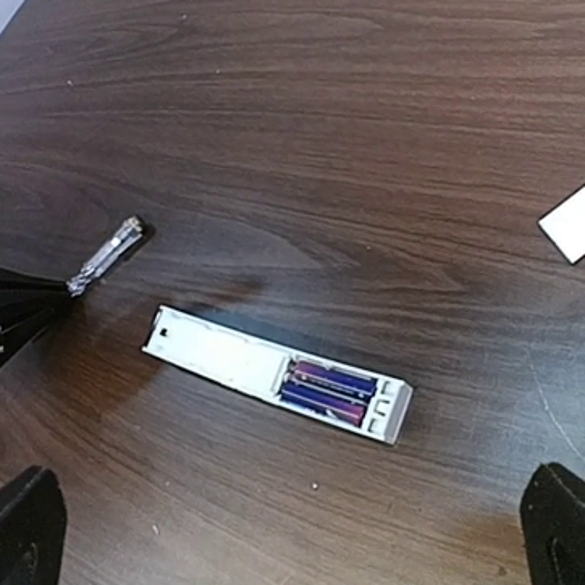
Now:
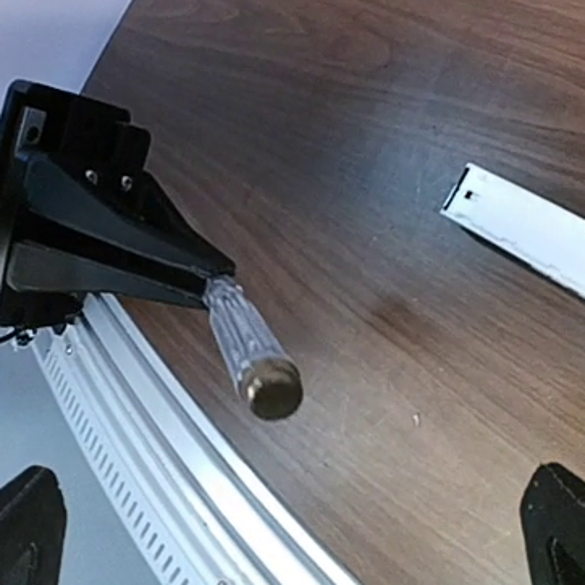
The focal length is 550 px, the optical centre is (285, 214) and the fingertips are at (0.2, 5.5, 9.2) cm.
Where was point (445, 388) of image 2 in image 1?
[173, 499]
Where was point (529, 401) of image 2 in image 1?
[243, 497]
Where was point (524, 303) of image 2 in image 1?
[223, 415]
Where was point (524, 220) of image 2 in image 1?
[204, 345]
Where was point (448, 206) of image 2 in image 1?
[147, 343]
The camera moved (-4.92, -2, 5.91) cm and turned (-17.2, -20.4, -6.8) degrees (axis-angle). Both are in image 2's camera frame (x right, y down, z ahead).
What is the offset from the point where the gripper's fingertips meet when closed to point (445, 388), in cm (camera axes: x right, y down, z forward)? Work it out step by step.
Match in image 1: (173, 499)
Lens distortion: too large to triangulate
Depth ≈ 25.8 cm
Right of the camera ≈ 8.0 cm
Down from the camera ≈ 8.7 cm
From the fingertips = (right, down, depth) − fingertips = (8.0, 8.7, 25.8) − (0.2, 5.5, 9.2) = (7.8, 3.2, 16.6) cm
Between the fingers? no
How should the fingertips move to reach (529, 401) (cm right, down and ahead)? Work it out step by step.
Match in image 1: (243, 497)
Lens distortion: too large to triangulate
Depth ≈ 22.9 cm
Right of the camera ≈ 11.4 cm
Down from the camera ≈ 8.7 cm
From the fingertips = (right, down, depth) − fingertips = (11.4, 8.7, 22.9) − (0.2, 5.5, 9.2) = (11.2, 3.2, 13.7) cm
Between the fingers? no
